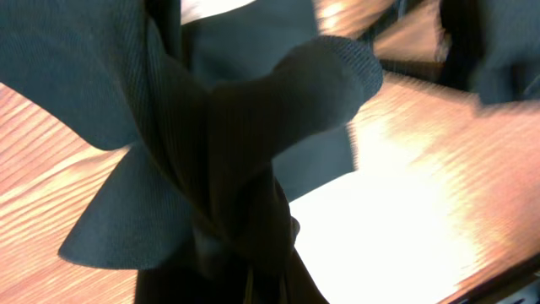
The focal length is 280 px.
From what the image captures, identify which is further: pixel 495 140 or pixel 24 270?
pixel 495 140

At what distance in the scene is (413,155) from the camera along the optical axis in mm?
277

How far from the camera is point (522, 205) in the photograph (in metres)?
0.311

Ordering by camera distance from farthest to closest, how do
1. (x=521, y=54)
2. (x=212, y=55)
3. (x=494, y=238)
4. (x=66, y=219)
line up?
(x=494, y=238)
(x=66, y=219)
(x=212, y=55)
(x=521, y=54)

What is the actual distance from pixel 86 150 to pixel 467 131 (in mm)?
363

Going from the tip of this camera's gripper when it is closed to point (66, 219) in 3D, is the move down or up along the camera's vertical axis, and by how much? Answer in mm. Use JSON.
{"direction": "down", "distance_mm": 26}

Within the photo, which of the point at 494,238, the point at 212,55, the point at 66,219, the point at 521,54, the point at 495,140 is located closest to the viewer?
the point at 521,54

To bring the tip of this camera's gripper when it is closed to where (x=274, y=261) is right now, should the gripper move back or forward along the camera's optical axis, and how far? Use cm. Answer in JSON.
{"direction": "back", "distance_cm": 2.2}

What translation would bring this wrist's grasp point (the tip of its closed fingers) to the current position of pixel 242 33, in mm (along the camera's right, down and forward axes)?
(-23, -133, 132)

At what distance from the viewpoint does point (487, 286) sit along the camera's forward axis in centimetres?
33.3

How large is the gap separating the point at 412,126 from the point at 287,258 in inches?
9.55

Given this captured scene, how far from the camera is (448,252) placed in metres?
0.314

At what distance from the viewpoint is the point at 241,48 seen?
22.9cm

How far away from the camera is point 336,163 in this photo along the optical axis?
268 millimetres

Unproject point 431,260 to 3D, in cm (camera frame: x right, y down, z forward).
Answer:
(18.5, 12.4, 31.4)

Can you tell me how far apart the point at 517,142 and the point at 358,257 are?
21.0 cm

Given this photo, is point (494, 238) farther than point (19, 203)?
Yes

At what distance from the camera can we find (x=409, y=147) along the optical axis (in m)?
0.274

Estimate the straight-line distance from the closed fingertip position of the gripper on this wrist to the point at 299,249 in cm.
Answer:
20.5

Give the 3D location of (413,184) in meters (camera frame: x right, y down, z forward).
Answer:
(0.149, 0.033, 0.285)

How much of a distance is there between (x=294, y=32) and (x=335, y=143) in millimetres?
107

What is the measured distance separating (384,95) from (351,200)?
4.24 inches

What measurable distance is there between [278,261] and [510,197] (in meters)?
0.356

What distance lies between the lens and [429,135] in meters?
0.274

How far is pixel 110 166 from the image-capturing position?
24.0 centimetres

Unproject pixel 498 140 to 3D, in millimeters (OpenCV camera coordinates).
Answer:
(240, -13, 286)

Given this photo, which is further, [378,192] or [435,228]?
[435,228]
